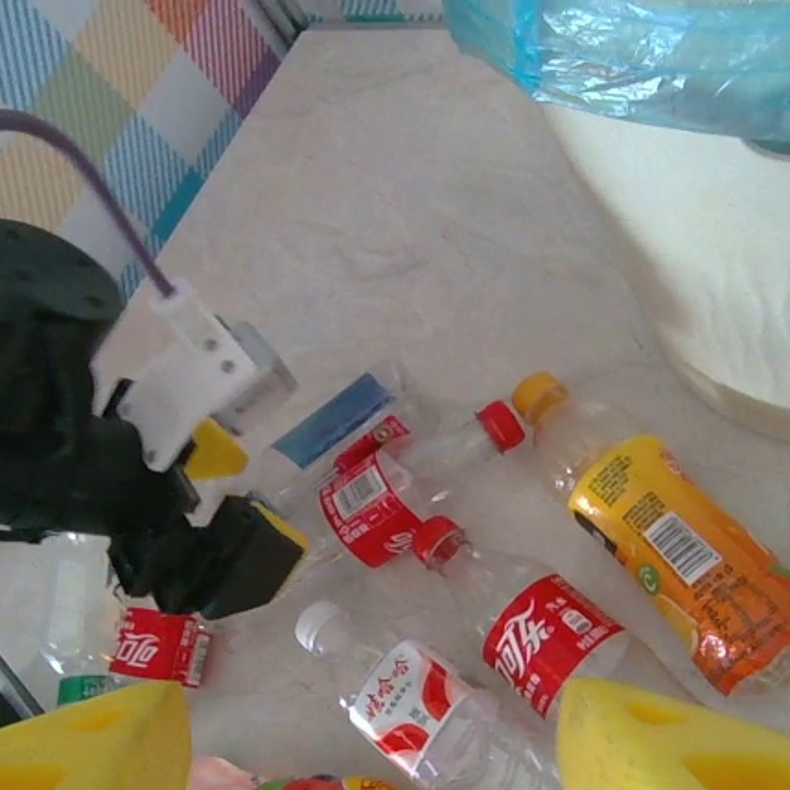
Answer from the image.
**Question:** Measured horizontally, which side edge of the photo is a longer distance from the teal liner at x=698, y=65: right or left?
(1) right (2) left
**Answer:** (2) left

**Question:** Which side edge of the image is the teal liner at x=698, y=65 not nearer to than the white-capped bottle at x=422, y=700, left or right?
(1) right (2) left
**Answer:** (2) left

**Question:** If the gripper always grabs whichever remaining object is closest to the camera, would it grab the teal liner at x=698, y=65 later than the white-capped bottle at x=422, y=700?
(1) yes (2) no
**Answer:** (2) no

